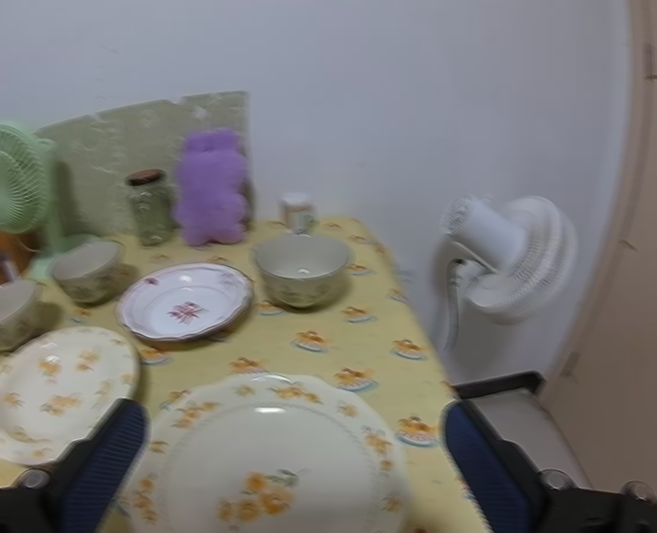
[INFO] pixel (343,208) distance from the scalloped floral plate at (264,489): 61.0 centimetres
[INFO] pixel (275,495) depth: 22.9 centimetres
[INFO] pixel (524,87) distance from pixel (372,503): 87.5 centimetres
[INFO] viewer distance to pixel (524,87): 67.6 centimetres
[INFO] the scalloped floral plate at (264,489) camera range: 23.3 centimetres
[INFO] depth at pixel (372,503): 21.6 centimetres
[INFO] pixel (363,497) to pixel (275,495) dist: 6.8 centimetres
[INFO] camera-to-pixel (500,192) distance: 80.0 centimetres
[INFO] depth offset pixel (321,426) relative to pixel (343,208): -47.6 centimetres
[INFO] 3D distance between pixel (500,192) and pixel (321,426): 74.7 centimetres
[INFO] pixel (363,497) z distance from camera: 22.4 centimetres
